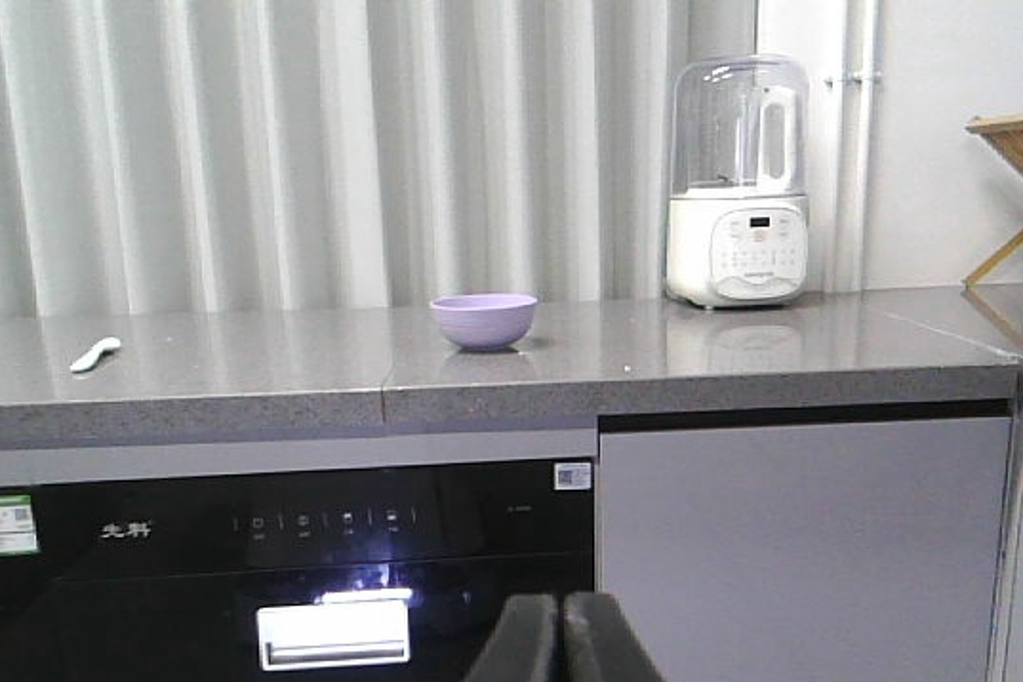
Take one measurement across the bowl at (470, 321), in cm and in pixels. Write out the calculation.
Actual span ≈ 11.2 cm
Endpoints: (437, 321), (530, 321)
Span in the image = 530 − 437 = 93 px
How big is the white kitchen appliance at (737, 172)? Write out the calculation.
Actual span ≈ 36.6 cm
Endpoints: (737, 58), (737, 305)
Span in the image = 305 − 58 = 247 px
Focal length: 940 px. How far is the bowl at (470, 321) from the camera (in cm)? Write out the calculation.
Depth = focal length × actual span ÷ span in the image = 940 × 11.2 ÷ 93 = 113.2 cm
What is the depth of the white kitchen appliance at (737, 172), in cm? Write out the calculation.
Depth = focal length × actual span ÷ span in the image = 940 × 36.6 ÷ 247 = 139.3 cm
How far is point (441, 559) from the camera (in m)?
1.035
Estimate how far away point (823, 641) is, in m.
1.091
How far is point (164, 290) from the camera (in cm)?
158.2
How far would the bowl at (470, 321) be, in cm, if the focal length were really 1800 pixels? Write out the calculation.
Depth = focal length × actual span ÷ span in the image = 1800 × 11.2 ÷ 93 = 216.8 cm
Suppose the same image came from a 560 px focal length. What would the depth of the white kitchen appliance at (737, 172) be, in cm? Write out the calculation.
Depth = focal length × actual span ÷ span in the image = 560 × 36.6 ÷ 247 = 83.0 cm
